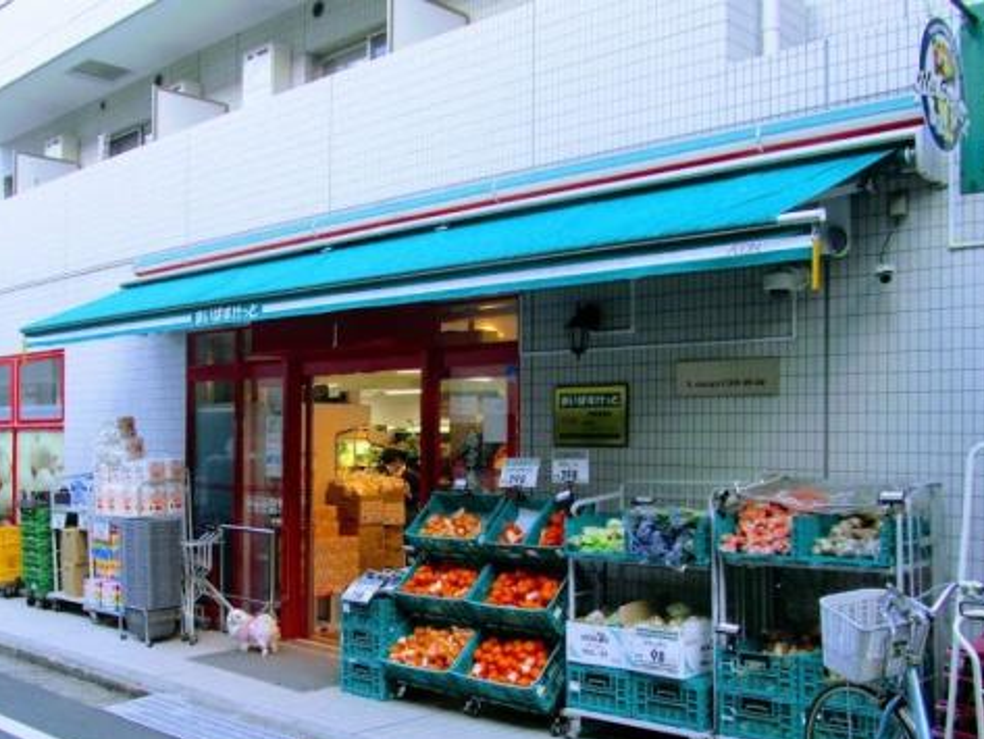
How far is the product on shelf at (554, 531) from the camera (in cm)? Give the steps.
Endpoints: (555, 511), (555, 547)
Actual size ≈ 24.6 cm
Size in pixels = 547 - 511 = 36 px
Focal length ≈ 1080 px
Depth = focal length * actual size / size in pixels = 1080 * 24.6 / 36 = 738.0 cm
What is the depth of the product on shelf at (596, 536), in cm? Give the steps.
Endpoints: (567, 540), (625, 535)
Actual size ≈ 36.7 cm
Size in pixels = sqrt((625 - 567)^2 + (540 - 535)^2) = 58 px
Depth = focal length * actual size / size in pixels = 1080 * 36.7 / 58 = 683.4 cm
